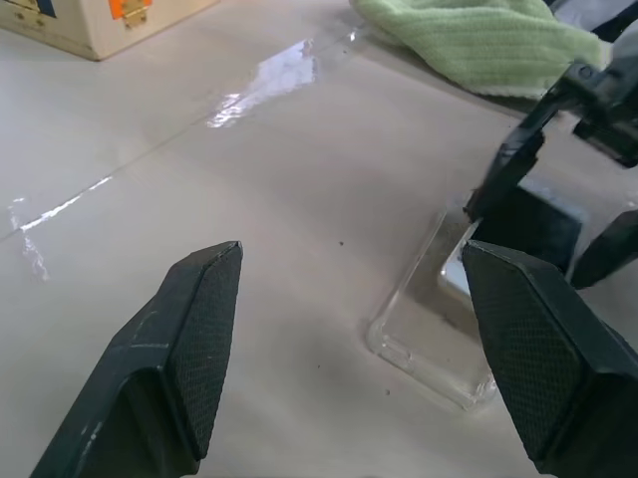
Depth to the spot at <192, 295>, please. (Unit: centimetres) around 6.9 centimetres
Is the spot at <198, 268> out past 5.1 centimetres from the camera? yes
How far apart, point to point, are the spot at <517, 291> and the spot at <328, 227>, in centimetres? around 15.6 centimetres
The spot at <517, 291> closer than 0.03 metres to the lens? no
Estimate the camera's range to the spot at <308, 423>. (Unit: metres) around 0.151 metres
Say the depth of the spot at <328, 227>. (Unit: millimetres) around 226 millimetres
